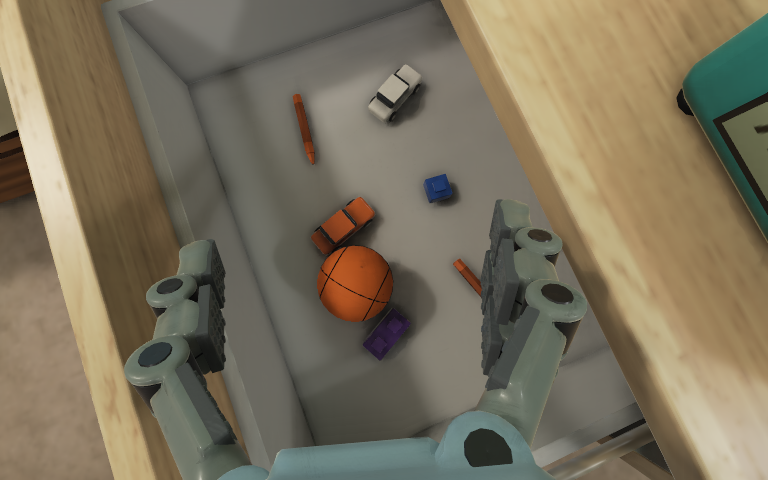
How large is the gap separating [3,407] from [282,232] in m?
0.840

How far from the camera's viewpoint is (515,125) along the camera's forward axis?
0.160 m

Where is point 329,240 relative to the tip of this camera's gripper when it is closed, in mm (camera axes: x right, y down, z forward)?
(-43, -4, 181)

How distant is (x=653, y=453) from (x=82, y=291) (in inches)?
14.17

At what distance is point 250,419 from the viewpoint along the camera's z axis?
0.750 feet

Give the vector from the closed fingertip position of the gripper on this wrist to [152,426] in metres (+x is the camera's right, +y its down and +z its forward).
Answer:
(-0.101, 0.087, 0.013)

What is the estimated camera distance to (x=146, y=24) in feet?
0.957

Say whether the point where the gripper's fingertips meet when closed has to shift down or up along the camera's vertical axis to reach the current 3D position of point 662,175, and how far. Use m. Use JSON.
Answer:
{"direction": "up", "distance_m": 0.034}

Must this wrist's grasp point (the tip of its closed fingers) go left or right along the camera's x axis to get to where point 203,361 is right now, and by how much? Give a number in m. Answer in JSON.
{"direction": "left", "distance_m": 0.044}

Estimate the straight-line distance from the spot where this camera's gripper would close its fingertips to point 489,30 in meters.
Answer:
0.124

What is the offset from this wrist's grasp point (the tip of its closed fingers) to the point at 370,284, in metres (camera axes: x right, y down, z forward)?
(0.000, 0.034, 0.132)

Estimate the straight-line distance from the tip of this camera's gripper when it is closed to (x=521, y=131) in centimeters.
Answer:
9.8

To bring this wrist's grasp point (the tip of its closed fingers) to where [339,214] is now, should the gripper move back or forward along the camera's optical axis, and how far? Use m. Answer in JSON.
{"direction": "forward", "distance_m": 0.183}

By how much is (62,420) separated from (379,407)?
2.562 feet

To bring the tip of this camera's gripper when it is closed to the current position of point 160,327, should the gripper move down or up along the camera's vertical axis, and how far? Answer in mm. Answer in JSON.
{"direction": "down", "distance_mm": 23}

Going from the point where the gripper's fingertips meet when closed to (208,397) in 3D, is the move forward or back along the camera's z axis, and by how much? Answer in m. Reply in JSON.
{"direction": "back", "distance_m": 0.068}

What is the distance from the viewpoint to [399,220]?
1.167ft

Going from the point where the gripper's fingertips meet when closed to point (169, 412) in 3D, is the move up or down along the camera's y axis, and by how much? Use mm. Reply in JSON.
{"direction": "down", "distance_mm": 37}

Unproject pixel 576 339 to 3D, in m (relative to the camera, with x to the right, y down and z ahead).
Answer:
(0.204, 0.105, 0.342)

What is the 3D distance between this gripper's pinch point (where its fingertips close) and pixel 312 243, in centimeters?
21.4
